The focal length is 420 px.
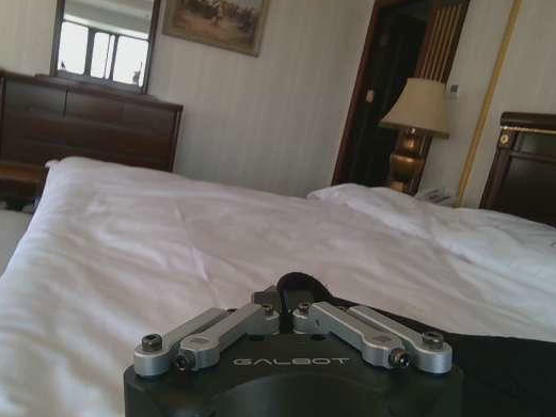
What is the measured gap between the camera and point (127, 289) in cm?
60.5

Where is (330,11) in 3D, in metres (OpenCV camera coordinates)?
(0.453, -1.717, 3.650)

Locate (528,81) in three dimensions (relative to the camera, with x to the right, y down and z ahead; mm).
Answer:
(1330, -676, 2284)

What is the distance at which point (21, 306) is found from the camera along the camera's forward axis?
1.641ft

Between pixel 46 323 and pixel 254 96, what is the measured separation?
10.873 ft

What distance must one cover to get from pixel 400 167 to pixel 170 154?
1.587 metres

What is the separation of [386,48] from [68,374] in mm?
3834

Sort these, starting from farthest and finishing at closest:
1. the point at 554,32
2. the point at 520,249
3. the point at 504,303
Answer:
1. the point at 554,32
2. the point at 520,249
3. the point at 504,303

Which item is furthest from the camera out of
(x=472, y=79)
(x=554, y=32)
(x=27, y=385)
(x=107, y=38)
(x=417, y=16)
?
(x=417, y=16)

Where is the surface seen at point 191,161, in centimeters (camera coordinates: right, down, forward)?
(-73.7, -40.0, 355.6)

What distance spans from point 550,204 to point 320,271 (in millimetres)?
1719

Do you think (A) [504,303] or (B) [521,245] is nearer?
(A) [504,303]

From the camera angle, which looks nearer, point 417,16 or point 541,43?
point 541,43

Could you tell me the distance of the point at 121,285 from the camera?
0.613m

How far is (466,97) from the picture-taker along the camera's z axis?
2.652m

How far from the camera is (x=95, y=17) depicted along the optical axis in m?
2.978

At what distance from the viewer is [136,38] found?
3.116m

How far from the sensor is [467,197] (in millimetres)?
2565

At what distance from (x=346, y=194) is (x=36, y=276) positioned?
4.739ft

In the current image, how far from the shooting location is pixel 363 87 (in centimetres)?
378.4

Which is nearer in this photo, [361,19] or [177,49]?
[177,49]

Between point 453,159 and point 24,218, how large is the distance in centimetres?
239.3

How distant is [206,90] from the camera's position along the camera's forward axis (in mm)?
3446
